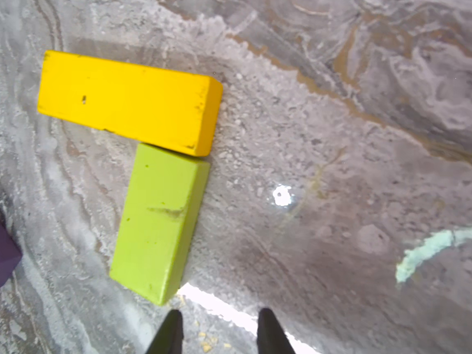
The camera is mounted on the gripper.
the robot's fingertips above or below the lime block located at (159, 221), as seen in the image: below
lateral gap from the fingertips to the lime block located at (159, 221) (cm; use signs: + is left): 2.5
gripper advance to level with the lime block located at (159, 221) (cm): 3.3
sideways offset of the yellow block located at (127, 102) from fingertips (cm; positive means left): 4.0
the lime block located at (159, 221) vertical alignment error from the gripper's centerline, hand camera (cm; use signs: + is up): 1.7
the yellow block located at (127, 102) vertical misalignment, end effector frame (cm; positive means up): 5.8
